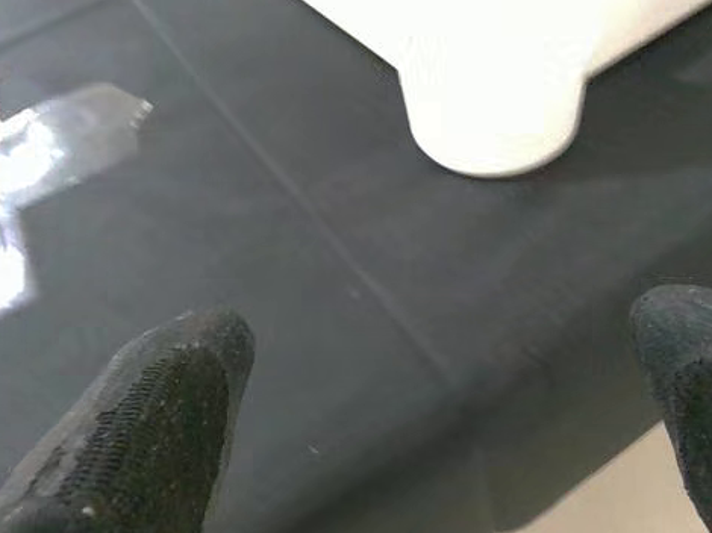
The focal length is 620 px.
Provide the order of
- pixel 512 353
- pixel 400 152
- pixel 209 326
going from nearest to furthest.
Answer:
pixel 209 326 < pixel 512 353 < pixel 400 152

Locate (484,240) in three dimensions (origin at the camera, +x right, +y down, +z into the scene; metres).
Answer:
(0.048, -0.010, 0.227)

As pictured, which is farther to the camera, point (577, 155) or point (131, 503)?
point (577, 155)

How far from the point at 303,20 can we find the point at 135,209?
13.6 centimetres

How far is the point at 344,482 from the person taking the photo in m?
0.195

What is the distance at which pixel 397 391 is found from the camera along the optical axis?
0.203 metres

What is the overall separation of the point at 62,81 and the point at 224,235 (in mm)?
162

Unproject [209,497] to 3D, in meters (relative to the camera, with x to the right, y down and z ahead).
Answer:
(-0.020, 0.031, 0.086)

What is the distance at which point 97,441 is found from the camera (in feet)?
0.219

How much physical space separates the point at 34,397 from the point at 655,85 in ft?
0.878

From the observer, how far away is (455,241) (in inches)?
9.06

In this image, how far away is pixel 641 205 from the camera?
219 mm

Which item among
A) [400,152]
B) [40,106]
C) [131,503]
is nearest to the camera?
[131,503]

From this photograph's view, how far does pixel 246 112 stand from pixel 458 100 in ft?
0.382

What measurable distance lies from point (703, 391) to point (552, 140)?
0.575 ft

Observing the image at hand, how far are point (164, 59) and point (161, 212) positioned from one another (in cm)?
11.1

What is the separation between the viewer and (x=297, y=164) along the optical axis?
0.887 feet

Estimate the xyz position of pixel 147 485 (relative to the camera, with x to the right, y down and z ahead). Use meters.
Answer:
(-0.022, 0.023, 0.068)

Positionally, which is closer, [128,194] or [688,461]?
[688,461]

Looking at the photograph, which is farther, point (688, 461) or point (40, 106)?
point (40, 106)

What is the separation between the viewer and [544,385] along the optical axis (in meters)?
0.205

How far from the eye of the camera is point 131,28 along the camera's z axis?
0.360m

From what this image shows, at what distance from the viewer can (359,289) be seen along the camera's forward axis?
0.226m
